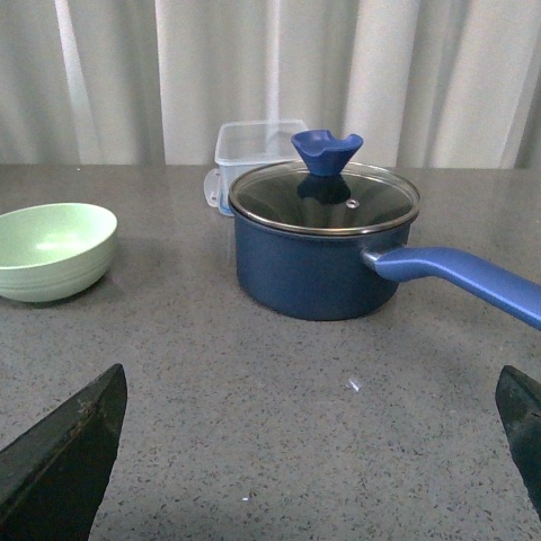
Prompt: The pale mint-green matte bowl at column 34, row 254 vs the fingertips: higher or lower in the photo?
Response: higher

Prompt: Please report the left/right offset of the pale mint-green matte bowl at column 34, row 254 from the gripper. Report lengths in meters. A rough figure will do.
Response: left: 0.25 meters

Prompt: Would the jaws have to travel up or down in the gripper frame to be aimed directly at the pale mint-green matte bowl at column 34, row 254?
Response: down

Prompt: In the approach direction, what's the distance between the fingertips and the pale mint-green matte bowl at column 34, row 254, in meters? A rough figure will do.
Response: 0.34 meters

